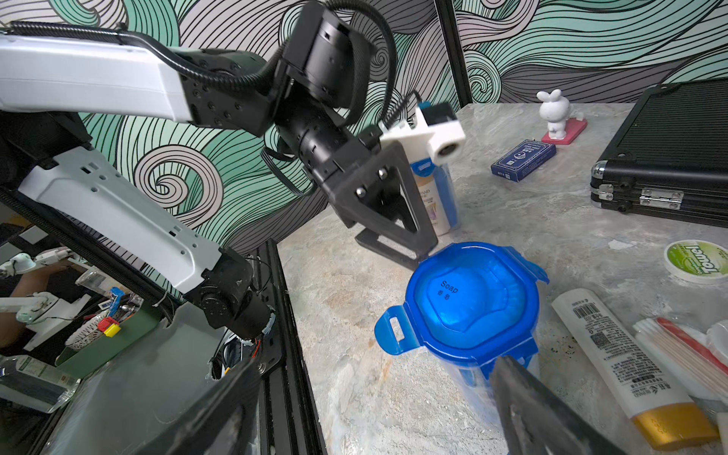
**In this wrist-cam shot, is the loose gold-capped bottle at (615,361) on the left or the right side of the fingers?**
Right, no doubt.

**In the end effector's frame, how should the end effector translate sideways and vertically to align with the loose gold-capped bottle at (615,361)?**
It's 8.0 inches right and 4.1 inches down in the gripper's frame.

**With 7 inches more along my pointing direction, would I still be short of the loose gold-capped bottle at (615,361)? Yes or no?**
No

